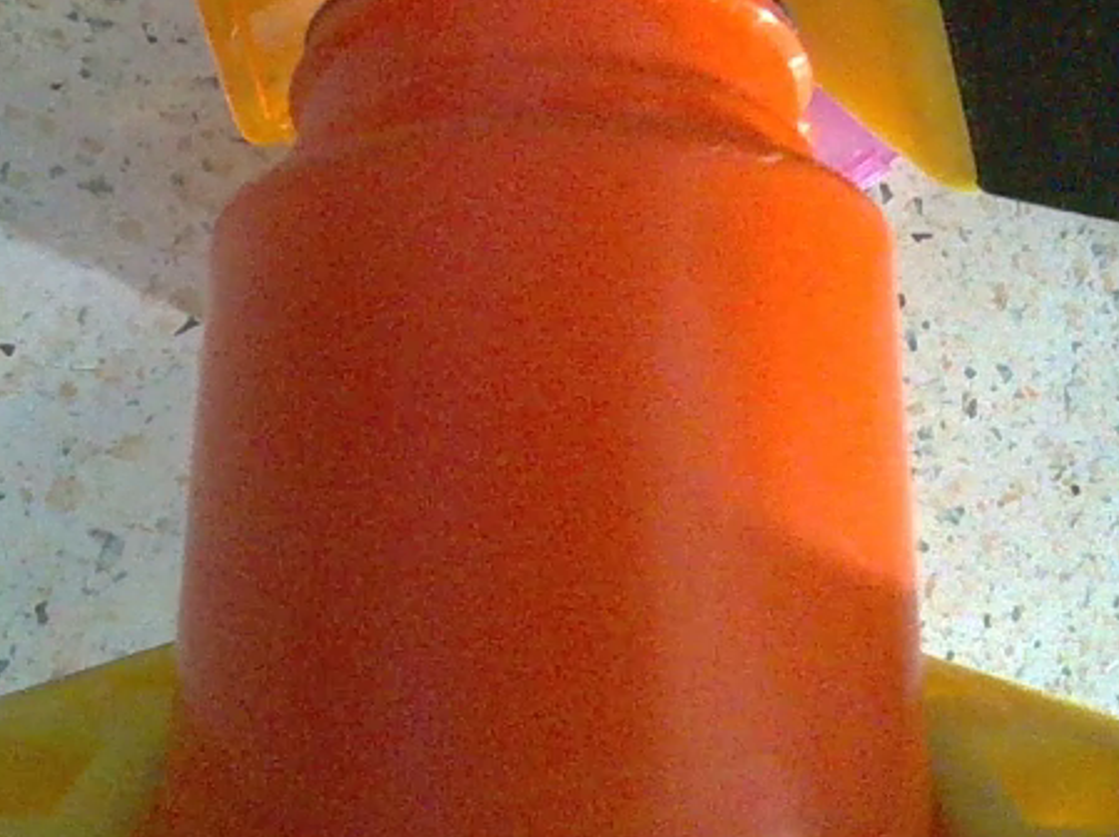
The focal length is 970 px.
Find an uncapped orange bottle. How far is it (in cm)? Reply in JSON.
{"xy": [549, 429], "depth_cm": 5.3}
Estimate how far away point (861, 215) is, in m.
0.065
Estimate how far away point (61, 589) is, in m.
0.117
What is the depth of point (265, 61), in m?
0.096
